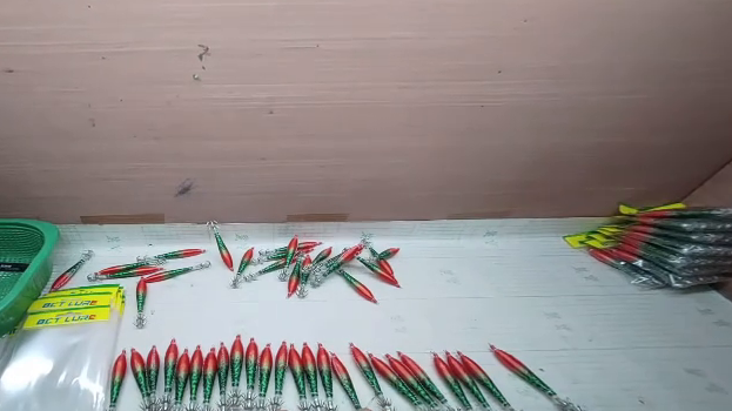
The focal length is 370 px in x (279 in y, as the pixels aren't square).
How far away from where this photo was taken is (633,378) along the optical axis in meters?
0.467

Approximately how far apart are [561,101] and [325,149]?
262 millimetres

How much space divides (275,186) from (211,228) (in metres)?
0.136

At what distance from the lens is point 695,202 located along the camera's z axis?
70.3cm

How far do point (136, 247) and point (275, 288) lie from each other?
0.247m

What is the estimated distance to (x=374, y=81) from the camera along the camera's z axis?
43.3 cm

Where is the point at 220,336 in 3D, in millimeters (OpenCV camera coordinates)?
(-169, 205, 391)

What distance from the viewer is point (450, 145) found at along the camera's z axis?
520 mm

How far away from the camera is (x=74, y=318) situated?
353mm

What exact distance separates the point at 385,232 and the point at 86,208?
0.462 metres

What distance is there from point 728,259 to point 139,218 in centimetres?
79.5

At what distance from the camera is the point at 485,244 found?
2.166 feet

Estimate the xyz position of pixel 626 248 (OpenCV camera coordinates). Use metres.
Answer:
(0.377, 0.095, 0.675)

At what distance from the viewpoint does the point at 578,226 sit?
0.732 metres

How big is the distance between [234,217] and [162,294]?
180 millimetres

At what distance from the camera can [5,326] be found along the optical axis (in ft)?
1.043

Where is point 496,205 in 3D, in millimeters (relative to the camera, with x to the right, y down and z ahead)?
(182, 7, 622)

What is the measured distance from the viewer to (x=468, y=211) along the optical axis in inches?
24.44
